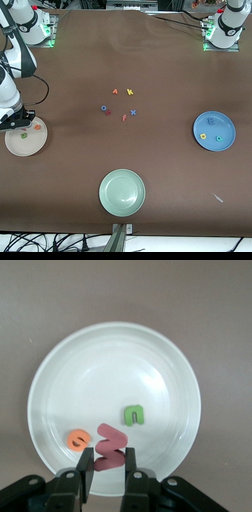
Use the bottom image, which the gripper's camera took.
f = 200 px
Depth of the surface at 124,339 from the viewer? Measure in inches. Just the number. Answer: 9.3
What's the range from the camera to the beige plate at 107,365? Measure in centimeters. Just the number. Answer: 24.1
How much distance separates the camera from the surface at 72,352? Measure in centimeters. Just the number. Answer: 22.3
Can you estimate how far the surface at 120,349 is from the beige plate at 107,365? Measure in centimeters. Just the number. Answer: 2.5
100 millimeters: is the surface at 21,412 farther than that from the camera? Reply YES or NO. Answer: YES
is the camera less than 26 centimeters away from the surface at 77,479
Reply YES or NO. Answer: YES
